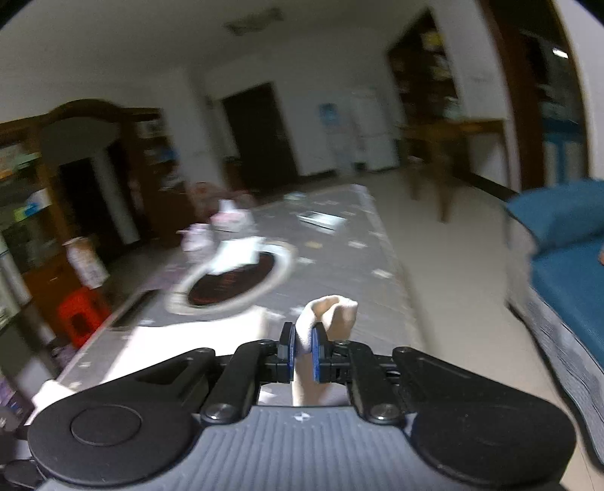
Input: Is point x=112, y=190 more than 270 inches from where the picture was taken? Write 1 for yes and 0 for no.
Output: 0
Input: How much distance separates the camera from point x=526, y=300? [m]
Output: 0.84 metres
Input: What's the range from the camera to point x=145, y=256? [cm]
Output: 394 centimetres
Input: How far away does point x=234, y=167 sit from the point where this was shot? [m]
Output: 4.42 metres
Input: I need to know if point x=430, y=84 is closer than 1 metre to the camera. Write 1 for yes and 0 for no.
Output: 0
